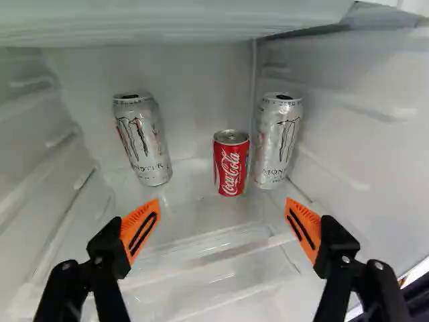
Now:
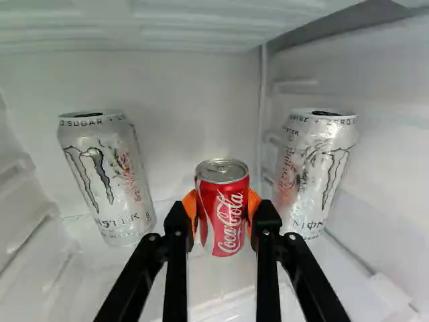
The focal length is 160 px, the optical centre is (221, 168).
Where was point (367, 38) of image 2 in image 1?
[317, 43]
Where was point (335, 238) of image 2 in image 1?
[295, 185]
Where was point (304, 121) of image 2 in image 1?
[268, 102]
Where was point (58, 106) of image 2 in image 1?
[100, 87]
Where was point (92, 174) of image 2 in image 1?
[135, 135]
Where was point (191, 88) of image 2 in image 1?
[196, 73]
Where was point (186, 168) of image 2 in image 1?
[192, 136]
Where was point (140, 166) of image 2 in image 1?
[162, 132]
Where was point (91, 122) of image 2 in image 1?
[135, 101]
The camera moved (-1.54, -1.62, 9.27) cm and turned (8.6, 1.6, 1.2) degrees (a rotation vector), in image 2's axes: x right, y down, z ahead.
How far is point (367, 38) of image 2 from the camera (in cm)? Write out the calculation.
In image 1: (317, 43)
Lens distortion: too large to triangulate
Estimated depth ≈ 13.6 cm
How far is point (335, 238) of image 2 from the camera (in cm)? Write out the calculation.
In image 1: (295, 185)
Lens distortion: small
Without the rotation = (295, 185) rotated by (-8.6, -1.6, -1.2) degrees = (292, 208)
Parallax in x = 292 - 335 = -43 px
Pixels from centre = 292 - 221 = 71 px
Depth = (focal length × move right - pixels from centre × move ahead) / parallax = (160 × (-1.54) - 71 × 9.27) / (-43) = (-246.4 - 658.17) / (-43) = -904.57 / (-43) = 21.0 cm
